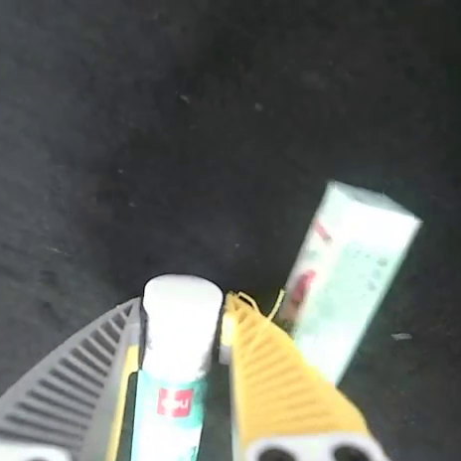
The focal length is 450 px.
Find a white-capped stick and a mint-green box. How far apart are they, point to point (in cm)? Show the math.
White-capped stick: pixel (172, 397), depth ≈ 11.4 cm
Mint-green box: pixel (349, 278), depth ≈ 10.7 cm
Gap in the image plane ≈ 5.2 cm
Depth gap = 11.4 - 10.7 = 0.7 cm
Total distance = sqrt(gap in the image plane^2 + depth gap^2) = sqrt(5.2^2 + 0.7^2) = 5.2 cm
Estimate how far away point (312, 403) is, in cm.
8.9
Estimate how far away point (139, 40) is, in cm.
10.0
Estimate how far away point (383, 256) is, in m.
0.104
